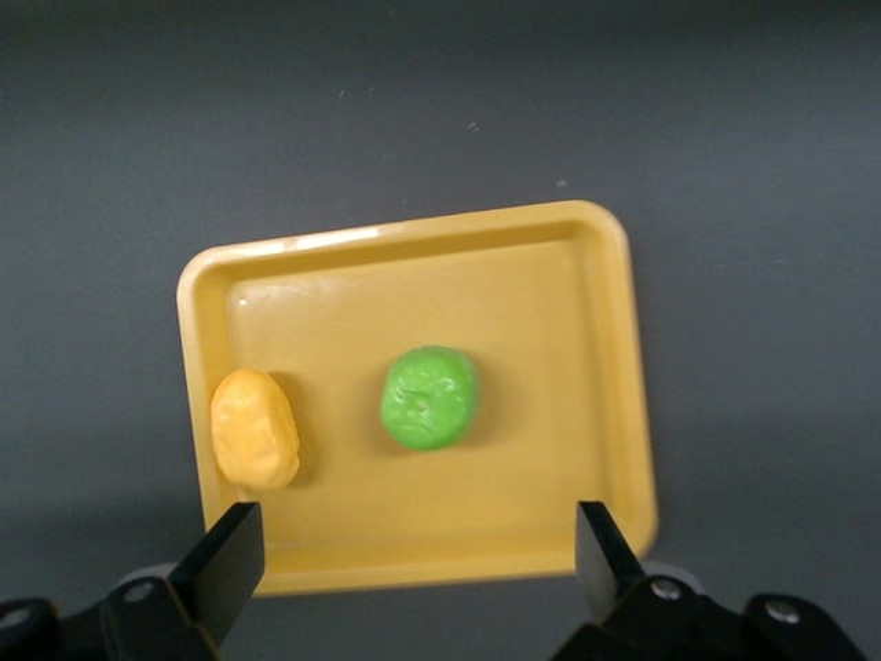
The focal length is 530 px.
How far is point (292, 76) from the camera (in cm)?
40.5
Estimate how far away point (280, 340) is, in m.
0.408
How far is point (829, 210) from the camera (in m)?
0.384
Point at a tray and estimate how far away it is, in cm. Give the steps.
Position in the image: (525, 288)
Endpoints: (194, 432), (641, 377)
Apparent size = sqrt((641 - 194)^2 + (432 - 377)^2) = 450 px
True size: about 31.8 cm
Depth = focal length * true size / apparent size = 530 * 31.8 / 450 = 37.5 cm
